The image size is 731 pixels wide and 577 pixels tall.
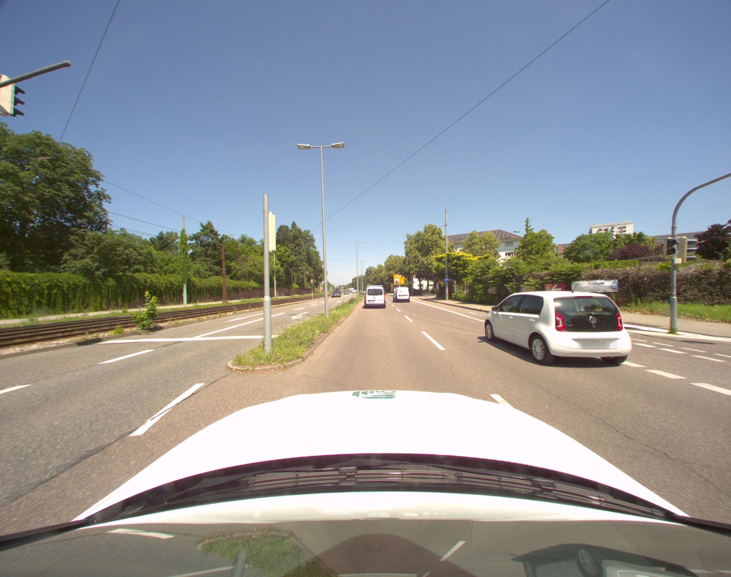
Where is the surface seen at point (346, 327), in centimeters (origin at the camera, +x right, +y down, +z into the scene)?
(-100, 165, 1122)

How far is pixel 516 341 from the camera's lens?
6.46 meters

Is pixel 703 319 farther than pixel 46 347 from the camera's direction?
Yes

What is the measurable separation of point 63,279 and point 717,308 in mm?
37729

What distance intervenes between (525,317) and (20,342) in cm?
1529

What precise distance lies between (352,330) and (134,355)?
6437 mm

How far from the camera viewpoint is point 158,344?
8595 millimetres

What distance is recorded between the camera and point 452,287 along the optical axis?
33.0 metres

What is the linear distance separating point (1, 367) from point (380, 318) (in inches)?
479

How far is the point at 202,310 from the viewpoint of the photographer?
26.0 m

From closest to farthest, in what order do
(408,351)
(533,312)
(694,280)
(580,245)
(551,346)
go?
(551,346) < (533,312) < (408,351) < (694,280) < (580,245)

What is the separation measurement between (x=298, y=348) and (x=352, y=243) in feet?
119

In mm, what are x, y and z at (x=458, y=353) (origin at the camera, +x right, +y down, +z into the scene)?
(2118, 1587, 6630)

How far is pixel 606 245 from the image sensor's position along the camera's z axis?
5743 cm

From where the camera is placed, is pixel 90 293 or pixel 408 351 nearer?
pixel 408 351

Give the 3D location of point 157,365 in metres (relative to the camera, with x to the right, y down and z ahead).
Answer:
(-4.62, 1.69, 5.92)

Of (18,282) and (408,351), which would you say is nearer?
(408,351)

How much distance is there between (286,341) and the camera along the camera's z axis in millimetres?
7314

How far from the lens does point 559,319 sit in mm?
5029

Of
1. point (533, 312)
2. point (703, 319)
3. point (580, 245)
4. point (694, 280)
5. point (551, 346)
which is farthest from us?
point (580, 245)

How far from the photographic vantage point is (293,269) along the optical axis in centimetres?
7326

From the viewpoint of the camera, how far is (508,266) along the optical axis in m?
20.6

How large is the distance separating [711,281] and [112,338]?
2562 centimetres
